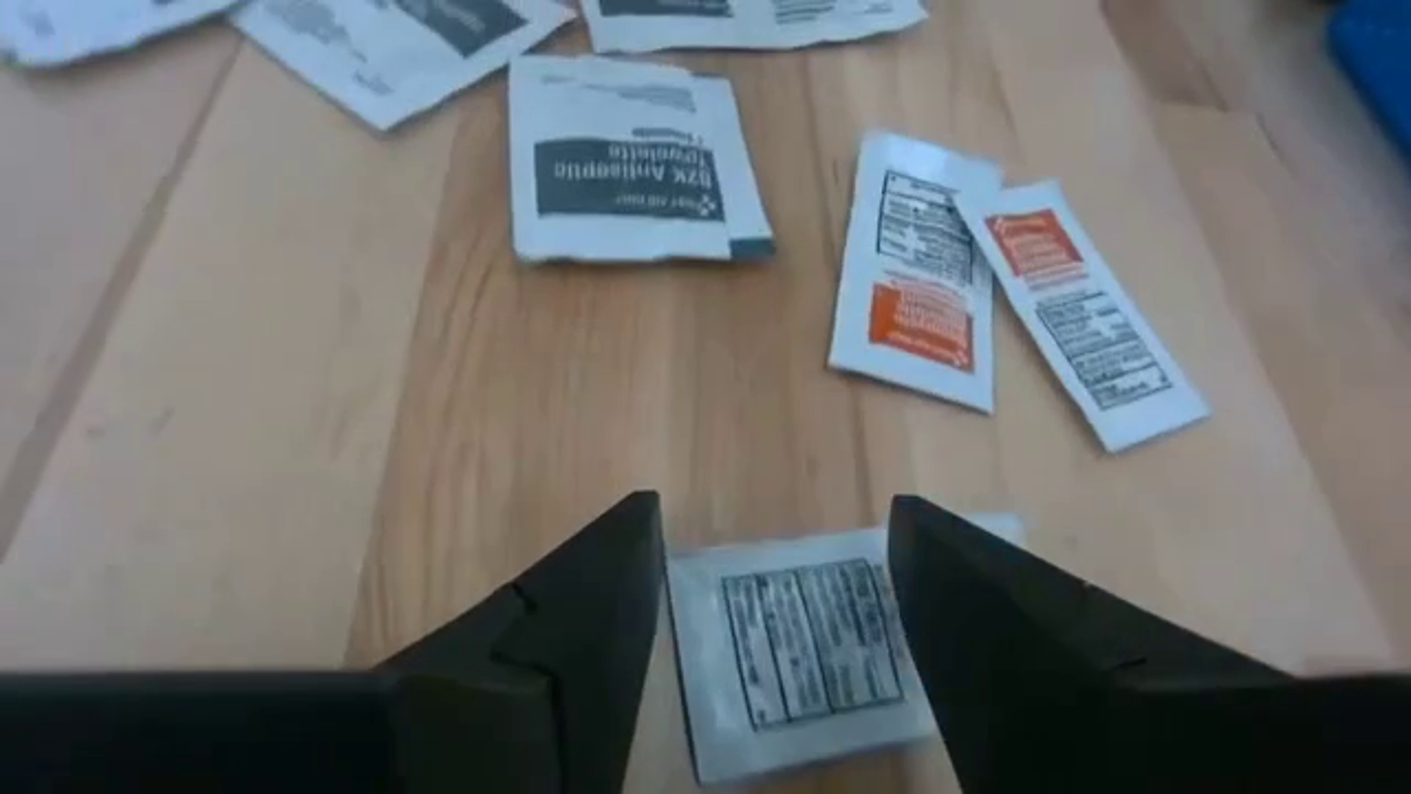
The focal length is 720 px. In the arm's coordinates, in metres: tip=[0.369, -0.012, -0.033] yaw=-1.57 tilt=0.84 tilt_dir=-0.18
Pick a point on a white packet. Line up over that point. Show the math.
White packet: pixel (814, 640)
Spot straight below the gripper: (772, 523)
Gap right in the image ≈ 0.005 m
Gap up in the image ≈ -0.017 m
Image right, in the arm's axes = (cos(yaw), sin(yaw)) = (cos(-1.57), sin(-1.57)) = (0.001, -1.000)
Image up, in the arm's axes = (-sin(yaw), cos(yaw)) = (1.000, 0.001)
Move = gap right · image right + gap up · image up = 0.005 · (0.001, -1.000) + (-0.017) · (1.000, 0.001) = (-0.017, -0.005) m
New position = tip + move = (0.369, -0.012) + (-0.017, -0.005) = (0.352, -0.017) m
Distance to move = √((-0.017)² + (-0.005)²) = 0.018 m
Lined up before the move (within 0.02 m)? 0.018 < 0.02, so yes
